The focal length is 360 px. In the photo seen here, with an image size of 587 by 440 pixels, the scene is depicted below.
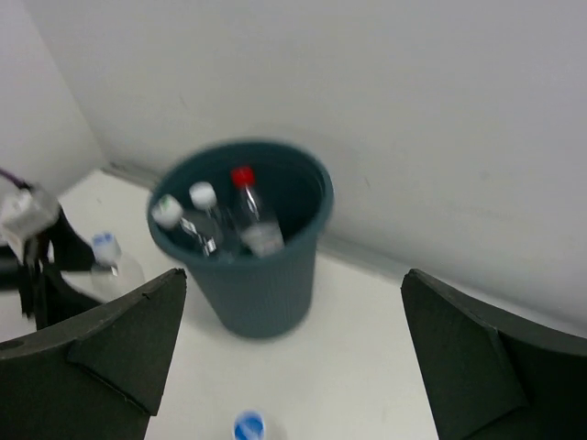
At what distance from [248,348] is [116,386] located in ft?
1.625

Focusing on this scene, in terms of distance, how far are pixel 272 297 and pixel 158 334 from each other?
1.156 feet

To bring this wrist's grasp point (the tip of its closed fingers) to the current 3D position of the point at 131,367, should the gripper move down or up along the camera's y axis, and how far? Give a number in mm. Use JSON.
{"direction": "down", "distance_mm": 18}

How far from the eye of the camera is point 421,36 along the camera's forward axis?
1.421 feet

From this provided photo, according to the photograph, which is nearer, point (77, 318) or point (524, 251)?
point (77, 318)

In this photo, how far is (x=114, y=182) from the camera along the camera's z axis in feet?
2.829

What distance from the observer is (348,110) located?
0.547 m

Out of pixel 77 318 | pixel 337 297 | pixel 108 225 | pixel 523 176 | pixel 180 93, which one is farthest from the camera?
pixel 108 225

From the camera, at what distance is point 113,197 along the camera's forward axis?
2.712ft

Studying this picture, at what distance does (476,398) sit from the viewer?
88mm

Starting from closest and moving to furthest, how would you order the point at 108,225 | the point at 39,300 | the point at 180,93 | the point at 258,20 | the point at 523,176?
the point at 39,300 → the point at 523,176 → the point at 258,20 → the point at 180,93 → the point at 108,225

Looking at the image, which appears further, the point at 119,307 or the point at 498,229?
the point at 498,229

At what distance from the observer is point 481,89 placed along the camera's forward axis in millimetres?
438

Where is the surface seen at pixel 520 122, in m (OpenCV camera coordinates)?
(0.272, -0.126, 0.441)

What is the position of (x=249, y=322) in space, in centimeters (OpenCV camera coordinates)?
(-7.4, 14.1, 51.9)

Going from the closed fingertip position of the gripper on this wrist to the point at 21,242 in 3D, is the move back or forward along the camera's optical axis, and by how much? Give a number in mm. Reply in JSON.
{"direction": "forward", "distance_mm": 220}

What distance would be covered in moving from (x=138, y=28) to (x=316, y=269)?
0.543 metres

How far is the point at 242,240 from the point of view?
534mm

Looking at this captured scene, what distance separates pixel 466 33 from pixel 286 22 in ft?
0.784

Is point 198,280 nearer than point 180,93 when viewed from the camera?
Yes

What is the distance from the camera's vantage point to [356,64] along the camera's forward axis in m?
0.495

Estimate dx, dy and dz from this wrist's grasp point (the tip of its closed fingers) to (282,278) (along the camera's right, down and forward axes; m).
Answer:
(-0.018, 0.044, 0.290)

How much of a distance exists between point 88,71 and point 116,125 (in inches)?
5.21

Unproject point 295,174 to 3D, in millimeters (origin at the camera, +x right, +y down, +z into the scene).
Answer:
(-6, -72, 521)

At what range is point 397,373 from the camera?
526 millimetres

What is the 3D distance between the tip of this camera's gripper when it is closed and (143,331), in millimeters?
61

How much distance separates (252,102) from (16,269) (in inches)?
16.55
